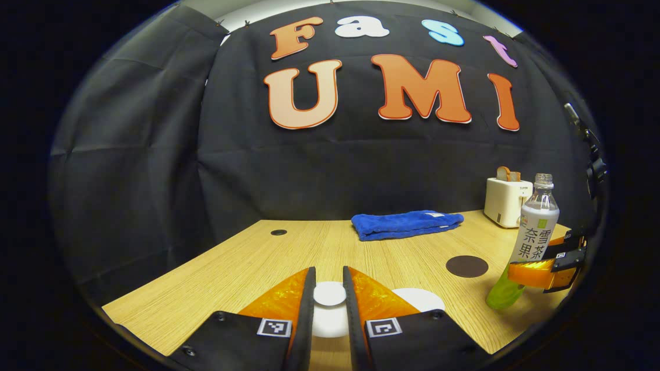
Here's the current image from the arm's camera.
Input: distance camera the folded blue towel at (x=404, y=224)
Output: 0.533 m
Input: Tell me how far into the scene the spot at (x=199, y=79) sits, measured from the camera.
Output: 0.544 m
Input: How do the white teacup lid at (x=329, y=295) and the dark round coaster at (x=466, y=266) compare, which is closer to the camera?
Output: the white teacup lid
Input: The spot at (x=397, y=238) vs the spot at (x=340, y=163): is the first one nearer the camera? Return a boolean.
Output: true
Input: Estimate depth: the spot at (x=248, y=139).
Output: 0.672 m
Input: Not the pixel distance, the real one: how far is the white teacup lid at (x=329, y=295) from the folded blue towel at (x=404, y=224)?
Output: 0.493 m
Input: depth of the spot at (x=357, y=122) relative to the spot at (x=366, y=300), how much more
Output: 0.531 m
